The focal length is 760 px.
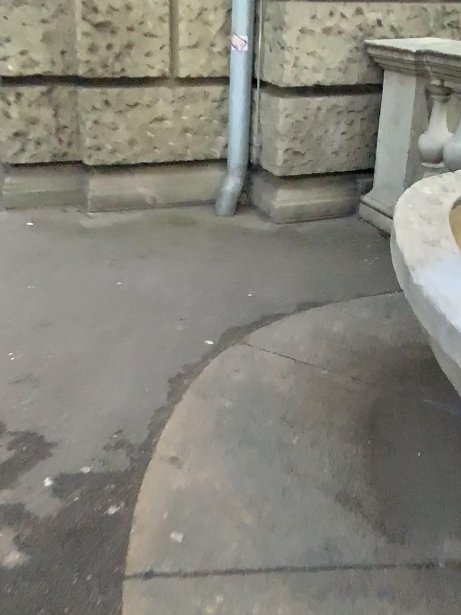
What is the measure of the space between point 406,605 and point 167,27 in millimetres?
3643

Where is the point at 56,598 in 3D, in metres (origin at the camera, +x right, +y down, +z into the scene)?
(-0.43, 0.71, 1.86)

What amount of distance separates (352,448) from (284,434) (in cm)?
23

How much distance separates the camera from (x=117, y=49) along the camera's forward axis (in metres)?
4.46

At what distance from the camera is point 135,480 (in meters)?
2.29

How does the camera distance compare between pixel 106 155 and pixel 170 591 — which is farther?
pixel 106 155

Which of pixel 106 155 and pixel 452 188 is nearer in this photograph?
pixel 452 188

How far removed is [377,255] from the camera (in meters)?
4.17

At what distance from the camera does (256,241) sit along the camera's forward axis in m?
4.27

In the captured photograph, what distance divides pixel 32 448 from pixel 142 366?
62 centimetres

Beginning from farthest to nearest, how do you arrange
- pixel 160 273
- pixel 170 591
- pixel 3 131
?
pixel 3 131
pixel 160 273
pixel 170 591

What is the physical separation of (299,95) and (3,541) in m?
3.18

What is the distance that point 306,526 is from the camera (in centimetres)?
211

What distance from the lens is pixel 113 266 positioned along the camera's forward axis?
389 centimetres

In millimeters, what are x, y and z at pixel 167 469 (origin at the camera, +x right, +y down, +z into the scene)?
(-195, 500, 2334)

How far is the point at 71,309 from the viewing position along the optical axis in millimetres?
3405

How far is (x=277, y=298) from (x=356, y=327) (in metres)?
0.44

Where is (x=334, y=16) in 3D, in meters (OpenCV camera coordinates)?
(0.60, -1.66, 4.30)

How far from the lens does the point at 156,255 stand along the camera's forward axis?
4044mm

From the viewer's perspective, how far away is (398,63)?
419 cm

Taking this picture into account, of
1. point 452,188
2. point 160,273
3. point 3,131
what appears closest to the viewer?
point 452,188

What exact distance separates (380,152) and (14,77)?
2.21 metres
